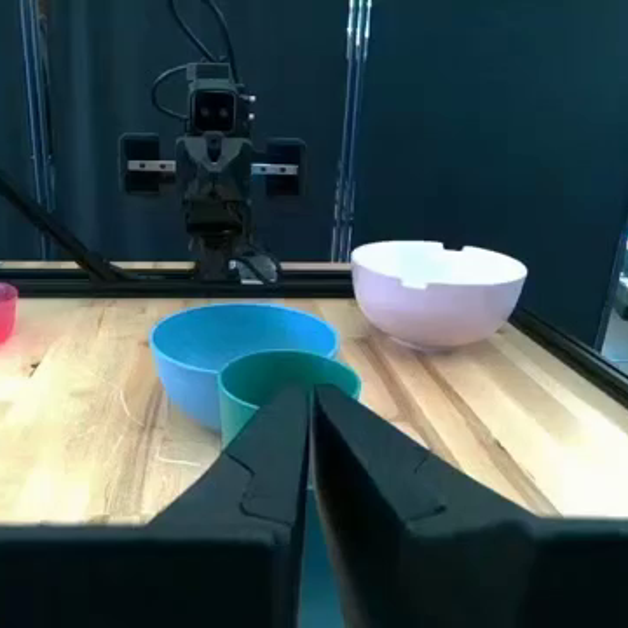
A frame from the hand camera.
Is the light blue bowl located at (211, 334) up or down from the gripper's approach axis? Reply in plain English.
For pointing at the light blue bowl located at (211, 334), the required vertical shift in the tool frame is down.
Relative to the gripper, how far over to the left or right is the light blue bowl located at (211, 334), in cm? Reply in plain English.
Taken left-right from the claw, the light blue bowl located at (211, 334) is located 5.1 cm to the left.
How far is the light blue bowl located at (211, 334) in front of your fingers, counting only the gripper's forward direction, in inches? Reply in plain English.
Measured along the approach axis, the fingertips are short of the light blue bowl located at (211, 334) by 13.9 in.
